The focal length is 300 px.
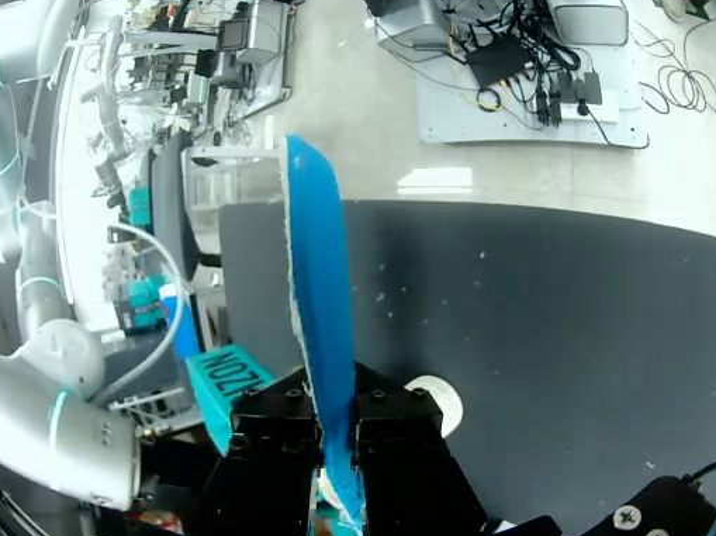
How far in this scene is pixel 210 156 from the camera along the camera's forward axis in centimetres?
118.1

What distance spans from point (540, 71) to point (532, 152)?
10.65 inches

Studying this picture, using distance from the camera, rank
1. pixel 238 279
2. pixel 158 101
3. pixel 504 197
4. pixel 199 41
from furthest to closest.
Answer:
pixel 158 101 → pixel 199 41 → pixel 504 197 → pixel 238 279

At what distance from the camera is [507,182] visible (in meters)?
0.87

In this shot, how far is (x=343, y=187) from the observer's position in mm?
1411

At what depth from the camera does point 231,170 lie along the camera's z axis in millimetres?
2323

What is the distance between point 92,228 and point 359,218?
564.7cm

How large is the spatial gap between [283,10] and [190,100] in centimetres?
155.0

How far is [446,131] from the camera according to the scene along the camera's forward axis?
2.951 feet

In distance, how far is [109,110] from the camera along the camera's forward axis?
2.665ft

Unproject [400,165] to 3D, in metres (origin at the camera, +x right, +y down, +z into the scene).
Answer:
(0.177, -0.417, 1.157)

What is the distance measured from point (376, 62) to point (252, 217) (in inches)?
40.40

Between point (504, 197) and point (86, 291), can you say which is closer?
point (504, 197)

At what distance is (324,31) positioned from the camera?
4.186ft

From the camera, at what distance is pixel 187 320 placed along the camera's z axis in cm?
134.8

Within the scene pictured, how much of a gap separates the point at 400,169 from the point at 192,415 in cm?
424.8

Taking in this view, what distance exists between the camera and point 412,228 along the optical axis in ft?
1.02

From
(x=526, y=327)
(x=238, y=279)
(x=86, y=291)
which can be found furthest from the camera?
(x=86, y=291)

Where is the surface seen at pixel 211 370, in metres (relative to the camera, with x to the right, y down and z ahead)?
(-0.352, 0.255, 0.632)

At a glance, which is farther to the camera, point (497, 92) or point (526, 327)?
point (497, 92)

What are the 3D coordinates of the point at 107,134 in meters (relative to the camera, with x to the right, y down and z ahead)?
(-1.118, -0.603, 0.878)

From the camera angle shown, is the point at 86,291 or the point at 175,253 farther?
the point at 86,291

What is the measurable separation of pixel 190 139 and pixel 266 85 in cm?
81.7
